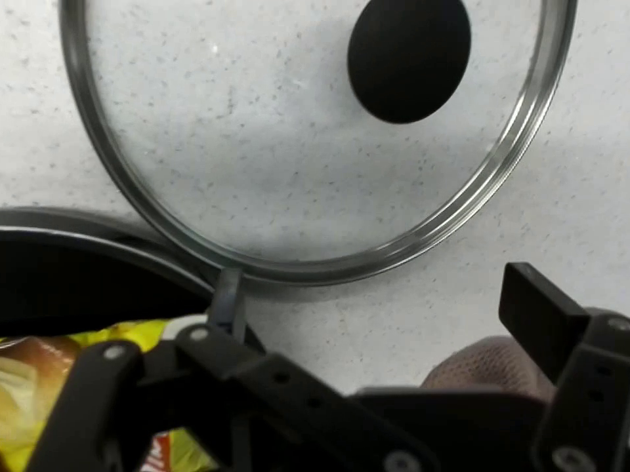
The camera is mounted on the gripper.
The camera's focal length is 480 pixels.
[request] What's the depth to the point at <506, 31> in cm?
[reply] 29.1 centimeters from the camera.
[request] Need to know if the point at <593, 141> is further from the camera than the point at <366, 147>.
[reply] Yep
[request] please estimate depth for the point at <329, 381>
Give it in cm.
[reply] 35.7 centimeters or so.
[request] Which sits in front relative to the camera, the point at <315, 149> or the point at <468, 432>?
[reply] That would be the point at <468, 432>.
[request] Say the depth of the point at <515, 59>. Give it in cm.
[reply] I'd estimate 30.2 centimeters.
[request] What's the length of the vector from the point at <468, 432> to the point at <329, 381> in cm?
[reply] It comes to 28.2 centimeters.
